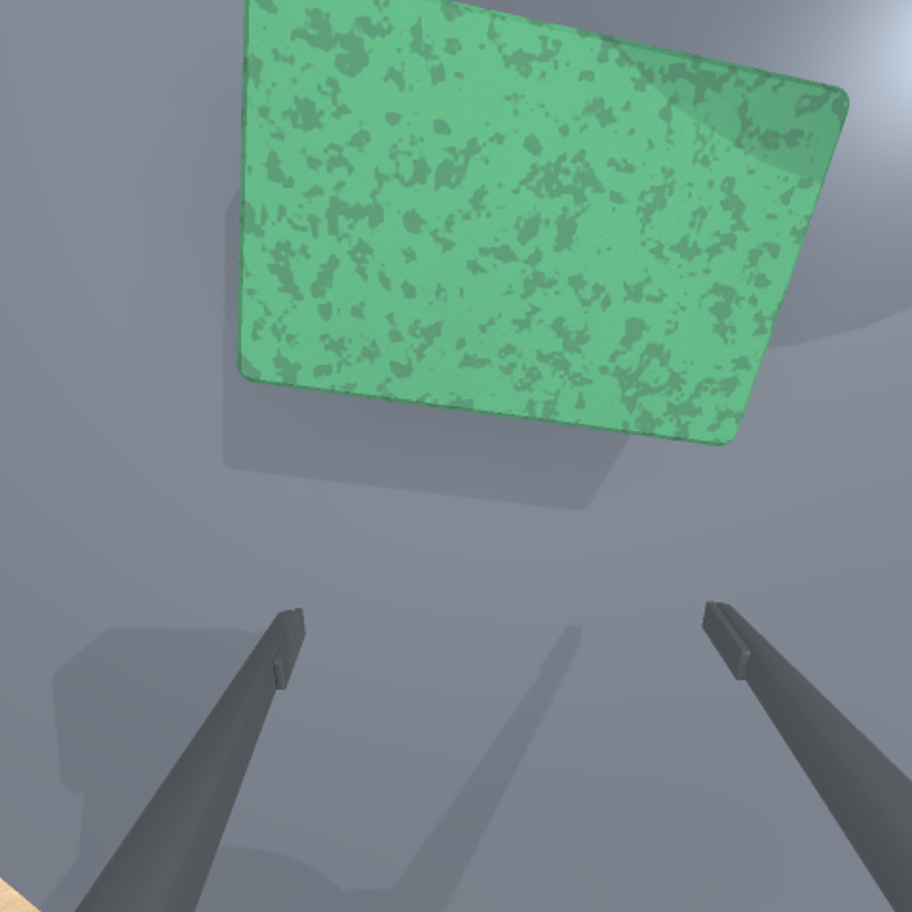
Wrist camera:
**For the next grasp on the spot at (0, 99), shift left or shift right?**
Looks like left.

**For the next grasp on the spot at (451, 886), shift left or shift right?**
Looks like left.

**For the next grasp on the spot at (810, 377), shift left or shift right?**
Looks like right.

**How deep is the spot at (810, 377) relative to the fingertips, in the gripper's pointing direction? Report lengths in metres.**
0.041 metres along the approach axis.

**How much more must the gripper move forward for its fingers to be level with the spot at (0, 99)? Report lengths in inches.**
Around 1.3 inches forward.

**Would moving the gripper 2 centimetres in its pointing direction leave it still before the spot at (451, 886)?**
Yep.

